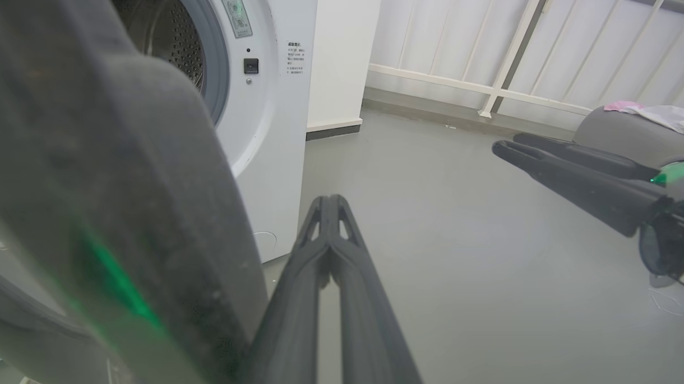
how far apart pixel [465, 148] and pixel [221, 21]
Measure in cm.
My estimate is 132.6 centimetres.
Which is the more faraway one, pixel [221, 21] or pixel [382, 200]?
Looks like pixel [382, 200].
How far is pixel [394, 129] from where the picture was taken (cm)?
Estimated at 150.2 centimetres.
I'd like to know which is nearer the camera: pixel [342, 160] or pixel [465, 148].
Pixel [342, 160].
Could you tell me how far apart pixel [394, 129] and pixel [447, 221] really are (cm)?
Estimated: 72.5 centimetres.
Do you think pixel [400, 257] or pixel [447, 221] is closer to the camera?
Pixel [400, 257] is closer.
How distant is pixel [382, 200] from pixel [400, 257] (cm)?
I get 25.2 centimetres.
